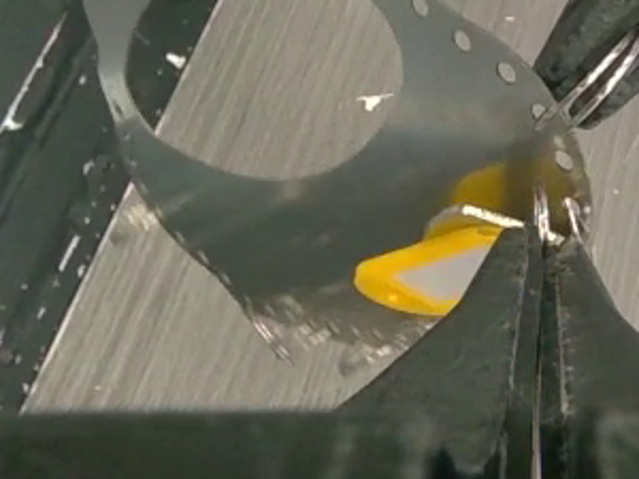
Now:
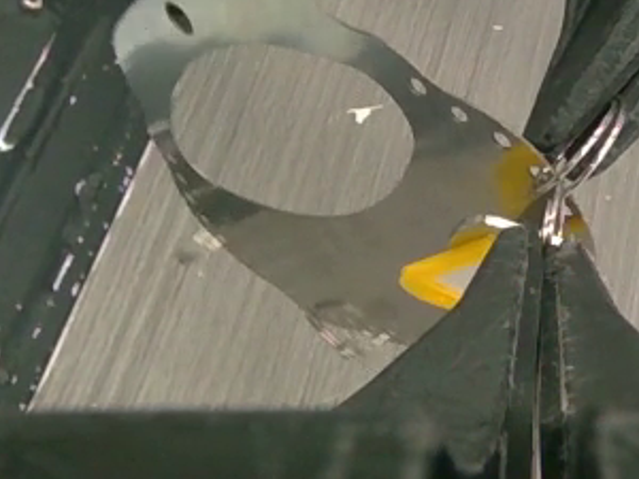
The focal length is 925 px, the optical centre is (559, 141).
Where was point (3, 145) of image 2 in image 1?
[11, 124]
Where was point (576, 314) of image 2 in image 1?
on the gripper
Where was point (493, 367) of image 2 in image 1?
on the gripper
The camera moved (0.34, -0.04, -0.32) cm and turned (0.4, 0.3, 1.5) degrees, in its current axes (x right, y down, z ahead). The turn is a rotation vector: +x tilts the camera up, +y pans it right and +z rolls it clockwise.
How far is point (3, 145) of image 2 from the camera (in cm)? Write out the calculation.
Same point in image 1: (11, 124)
Lens distortion: too large to triangulate
Depth ≈ 41.6 cm
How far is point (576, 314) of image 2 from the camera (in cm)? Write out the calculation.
Same point in image 1: it moves with the camera, so can't triangulate
Depth ≈ 10.5 cm
